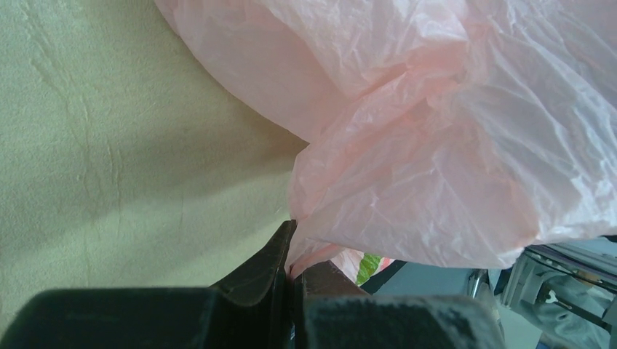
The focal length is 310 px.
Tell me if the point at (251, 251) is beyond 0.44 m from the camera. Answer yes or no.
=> No.
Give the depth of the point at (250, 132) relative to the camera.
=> 0.199 m.
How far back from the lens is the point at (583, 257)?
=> 0.641 m.
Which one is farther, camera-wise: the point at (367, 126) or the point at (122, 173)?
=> The point at (122, 173).
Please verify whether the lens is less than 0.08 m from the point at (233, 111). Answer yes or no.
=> No.
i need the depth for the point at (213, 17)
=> 0.139 m.
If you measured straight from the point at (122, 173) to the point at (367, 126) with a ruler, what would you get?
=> 0.121 m.
